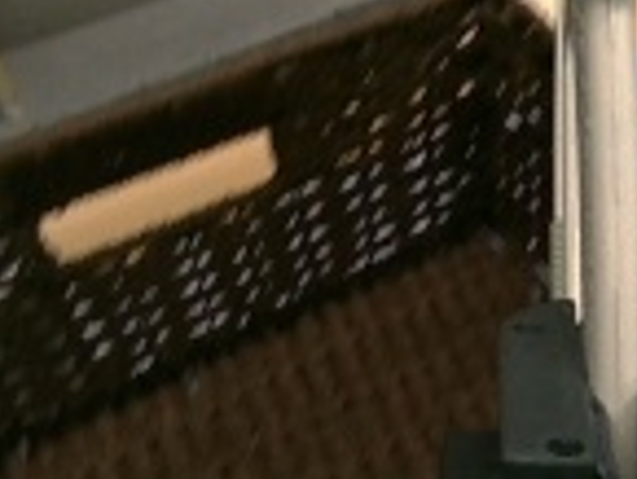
1. Give the pixel coordinates of the basket.
(120, 459)
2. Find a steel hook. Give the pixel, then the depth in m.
no steel hook in view
